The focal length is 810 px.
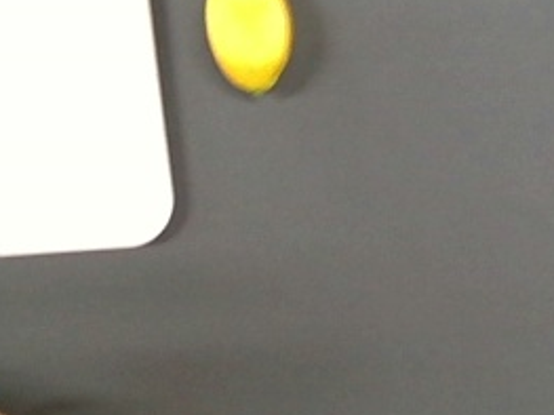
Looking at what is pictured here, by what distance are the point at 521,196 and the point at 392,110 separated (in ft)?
0.369

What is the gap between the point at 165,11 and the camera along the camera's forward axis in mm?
581

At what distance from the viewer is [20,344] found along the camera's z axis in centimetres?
65.1

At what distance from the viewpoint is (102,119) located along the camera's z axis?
59.9 cm

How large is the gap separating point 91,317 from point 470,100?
325mm

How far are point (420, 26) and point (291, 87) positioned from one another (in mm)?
100

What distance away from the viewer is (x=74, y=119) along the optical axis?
602 millimetres

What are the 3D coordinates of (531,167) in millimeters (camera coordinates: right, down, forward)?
(183, -29, 566)

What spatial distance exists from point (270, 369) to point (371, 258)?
0.384 ft

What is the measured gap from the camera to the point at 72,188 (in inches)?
24.16

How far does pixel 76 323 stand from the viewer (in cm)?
64.1

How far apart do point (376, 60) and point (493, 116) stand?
0.093m

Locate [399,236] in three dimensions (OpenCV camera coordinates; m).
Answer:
(0.090, 0.021, 0.591)

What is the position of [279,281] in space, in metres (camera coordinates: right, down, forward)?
(0.003, 0.054, 0.611)

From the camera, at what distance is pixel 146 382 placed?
25.35 inches

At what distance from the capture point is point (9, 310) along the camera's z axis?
2.120 ft

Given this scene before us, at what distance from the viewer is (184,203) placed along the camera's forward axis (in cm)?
60.9

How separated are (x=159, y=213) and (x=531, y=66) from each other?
0.945 feet
